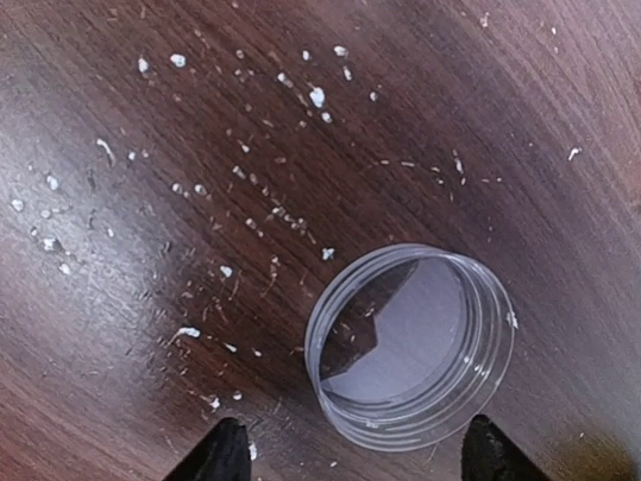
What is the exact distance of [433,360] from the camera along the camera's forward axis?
0.13 m

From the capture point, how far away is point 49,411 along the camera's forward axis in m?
0.10

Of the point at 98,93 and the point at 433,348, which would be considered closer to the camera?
the point at 98,93

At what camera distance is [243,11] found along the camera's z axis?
0.323 feet

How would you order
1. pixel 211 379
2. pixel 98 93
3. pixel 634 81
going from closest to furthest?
1. pixel 98 93
2. pixel 211 379
3. pixel 634 81

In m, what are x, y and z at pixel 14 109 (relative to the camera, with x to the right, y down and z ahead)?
(-0.087, -0.035, 0.088)

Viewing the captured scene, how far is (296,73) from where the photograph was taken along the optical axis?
0.10 m

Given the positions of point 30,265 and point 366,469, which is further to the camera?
point 366,469

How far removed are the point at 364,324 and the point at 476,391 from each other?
5.7cm

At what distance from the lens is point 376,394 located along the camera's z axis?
12.7 cm

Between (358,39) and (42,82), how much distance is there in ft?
0.30

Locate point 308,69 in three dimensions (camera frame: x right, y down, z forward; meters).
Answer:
(-0.004, -0.048, 0.106)

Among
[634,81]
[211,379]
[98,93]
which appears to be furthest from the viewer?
[634,81]

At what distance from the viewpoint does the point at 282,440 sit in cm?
12.2

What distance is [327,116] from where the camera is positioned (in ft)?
0.36

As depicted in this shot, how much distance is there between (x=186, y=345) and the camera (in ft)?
0.36

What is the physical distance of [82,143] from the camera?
3.73 inches

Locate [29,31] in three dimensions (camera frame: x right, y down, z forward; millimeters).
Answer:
(-85, -58, 84)

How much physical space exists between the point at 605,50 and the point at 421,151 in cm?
10.9

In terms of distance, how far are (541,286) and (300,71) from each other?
116mm

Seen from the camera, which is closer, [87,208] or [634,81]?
[87,208]

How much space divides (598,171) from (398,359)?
0.367ft

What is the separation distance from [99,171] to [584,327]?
19.1 centimetres
